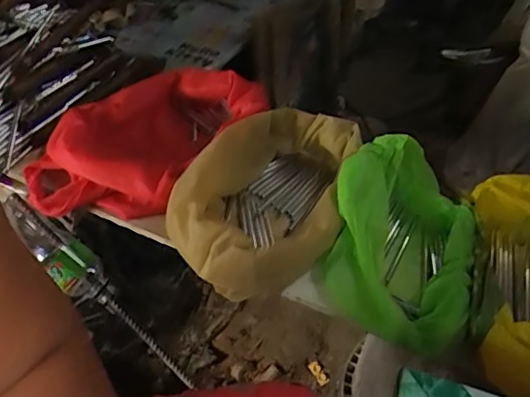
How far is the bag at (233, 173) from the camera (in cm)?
64.9
